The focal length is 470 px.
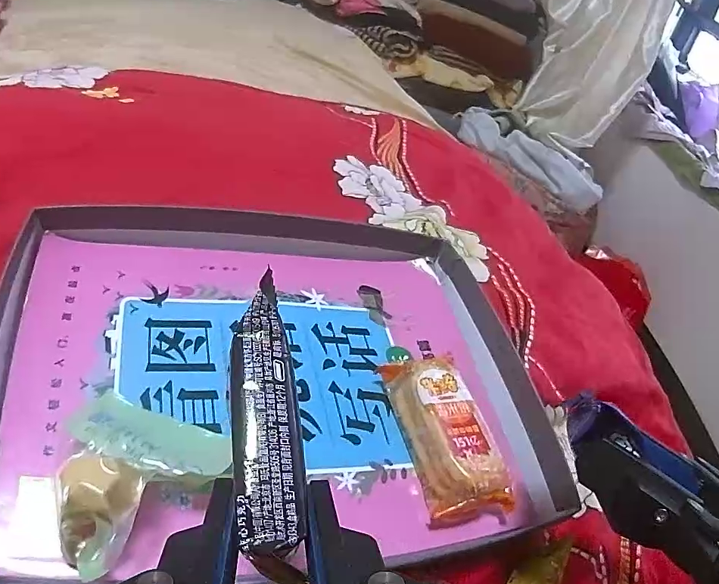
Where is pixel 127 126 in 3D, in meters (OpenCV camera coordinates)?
(-0.219, -0.174, 0.405)

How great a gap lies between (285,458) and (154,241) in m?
0.23

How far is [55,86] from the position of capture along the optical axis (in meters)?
0.42

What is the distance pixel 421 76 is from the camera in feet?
5.09

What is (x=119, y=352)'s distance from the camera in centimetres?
22.2

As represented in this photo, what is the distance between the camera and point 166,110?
45.6cm

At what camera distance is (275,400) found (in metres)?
0.11

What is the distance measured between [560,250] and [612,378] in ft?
0.61

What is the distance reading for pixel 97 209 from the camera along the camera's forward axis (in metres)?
0.26

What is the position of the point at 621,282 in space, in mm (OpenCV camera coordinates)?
(870, -67, 1377)

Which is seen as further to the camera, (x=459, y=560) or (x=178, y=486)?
(x=459, y=560)

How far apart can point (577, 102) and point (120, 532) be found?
1817 mm

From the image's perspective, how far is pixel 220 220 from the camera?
301 mm

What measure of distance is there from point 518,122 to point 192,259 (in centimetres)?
158.4

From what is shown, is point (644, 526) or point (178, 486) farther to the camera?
point (178, 486)

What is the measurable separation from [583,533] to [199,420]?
24.6cm

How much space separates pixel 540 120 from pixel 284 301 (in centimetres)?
162.1

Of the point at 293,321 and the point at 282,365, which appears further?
the point at 293,321

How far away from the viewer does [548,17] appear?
1.56 m

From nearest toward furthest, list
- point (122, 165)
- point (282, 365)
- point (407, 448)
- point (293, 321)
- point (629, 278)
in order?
point (282, 365)
point (407, 448)
point (293, 321)
point (122, 165)
point (629, 278)

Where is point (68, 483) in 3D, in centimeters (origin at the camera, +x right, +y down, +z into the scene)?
(-10.7, 6.9, 13.8)

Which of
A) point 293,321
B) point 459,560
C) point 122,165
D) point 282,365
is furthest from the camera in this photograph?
point 122,165

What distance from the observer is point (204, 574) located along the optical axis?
0.233ft
